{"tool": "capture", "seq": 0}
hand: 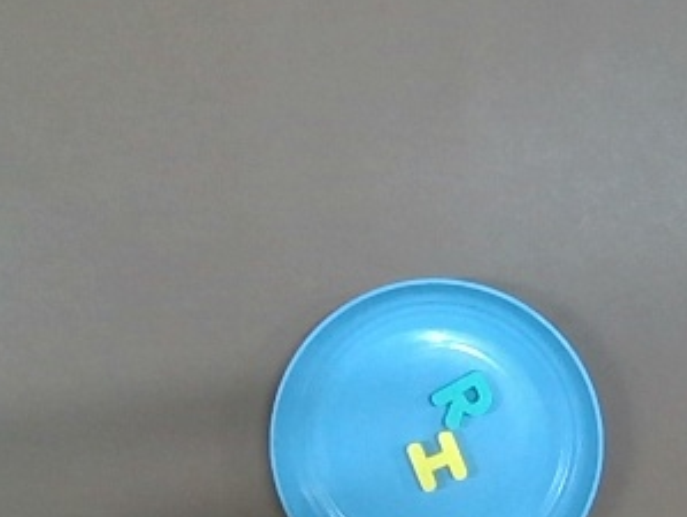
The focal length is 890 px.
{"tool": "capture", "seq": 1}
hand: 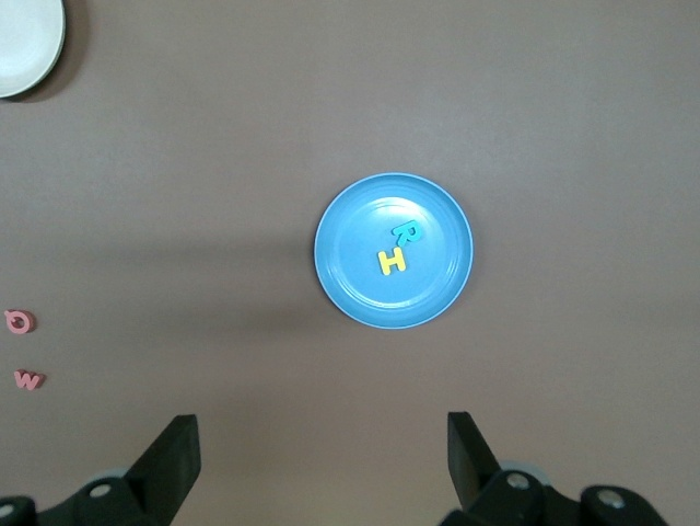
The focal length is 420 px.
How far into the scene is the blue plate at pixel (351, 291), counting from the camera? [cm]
55.3
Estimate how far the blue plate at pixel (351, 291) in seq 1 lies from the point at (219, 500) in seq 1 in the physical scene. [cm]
37.9
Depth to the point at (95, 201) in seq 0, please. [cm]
57.2
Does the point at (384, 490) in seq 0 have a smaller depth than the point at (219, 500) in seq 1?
Yes.
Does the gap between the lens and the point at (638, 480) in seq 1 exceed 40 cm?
Yes.
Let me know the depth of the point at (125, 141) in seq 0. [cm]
57.0
